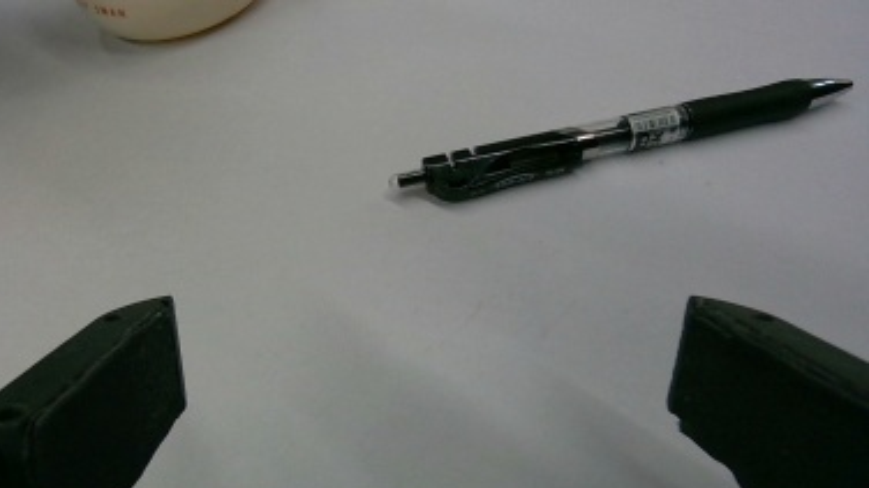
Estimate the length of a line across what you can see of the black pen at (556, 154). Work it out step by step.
Actual span ~ 14.2 cm
Edges: (401, 188), (837, 94)
Apparent span = sqrt((837 - 401)**2 + (188 - 94)**2) = 446 px
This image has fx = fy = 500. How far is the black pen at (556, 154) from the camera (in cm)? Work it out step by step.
Depth = focal length * actual span / apparent span = 500 * 14.2 / 446 = 15.9 cm
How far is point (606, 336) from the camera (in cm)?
12.9
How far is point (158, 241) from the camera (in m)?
0.171
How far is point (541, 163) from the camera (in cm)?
15.9
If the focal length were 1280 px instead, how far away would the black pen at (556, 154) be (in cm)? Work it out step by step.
Depth = focal length * actual span / apparent span = 1280 * 14.2 / 446 = 40.8 cm
